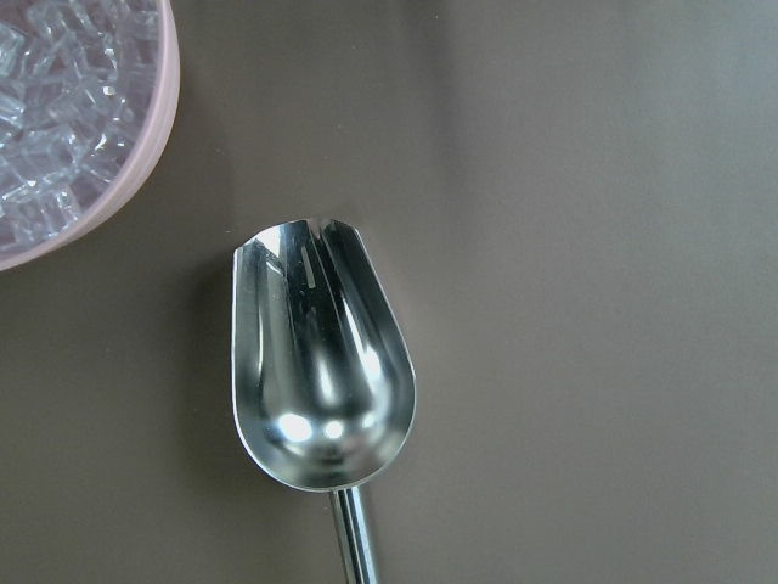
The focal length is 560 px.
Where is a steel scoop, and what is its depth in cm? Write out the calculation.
Position in the image: (322, 370)
Endpoints: (234, 401), (413, 401)
Size in the image = 413 - 234 = 179 px
Actual size ≈ 9.8 cm
Distance from the camera = focal length × actual size / size in the image = 560 × 9.8 / 179 = 30.7 cm
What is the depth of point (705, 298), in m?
0.35
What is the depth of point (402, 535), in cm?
35.0
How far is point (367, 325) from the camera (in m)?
0.31
